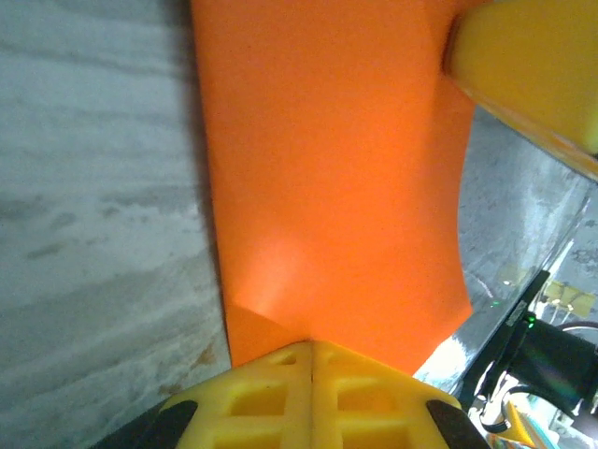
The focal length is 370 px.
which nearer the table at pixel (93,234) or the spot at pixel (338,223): The table at pixel (93,234).
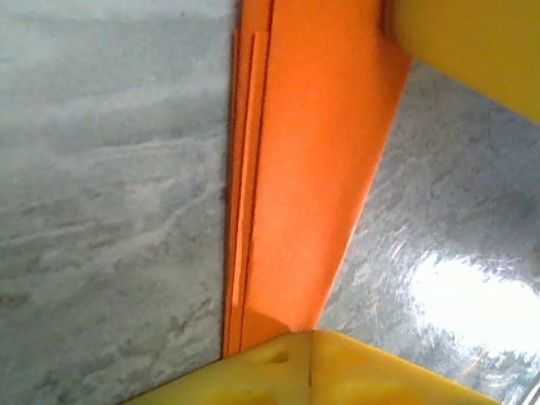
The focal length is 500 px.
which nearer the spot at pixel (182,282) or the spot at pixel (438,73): The spot at pixel (182,282).
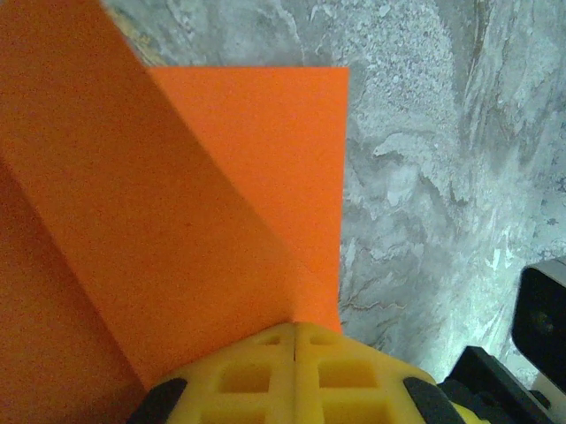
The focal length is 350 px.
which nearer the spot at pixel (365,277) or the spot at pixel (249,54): The spot at pixel (249,54).
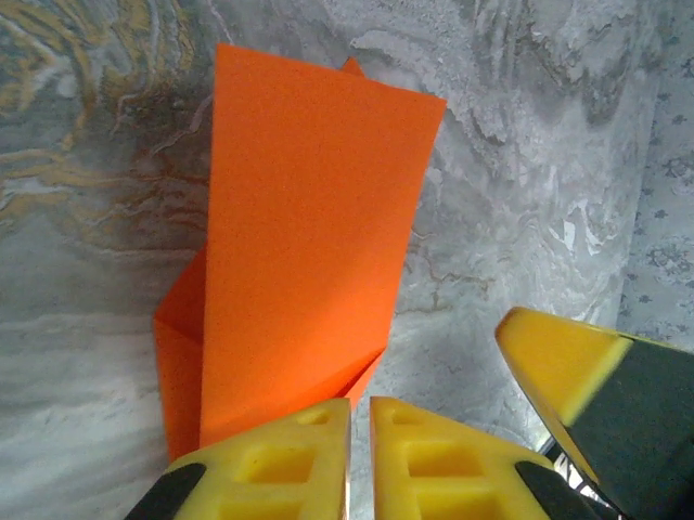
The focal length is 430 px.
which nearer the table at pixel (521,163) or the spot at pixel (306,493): The spot at pixel (306,493).
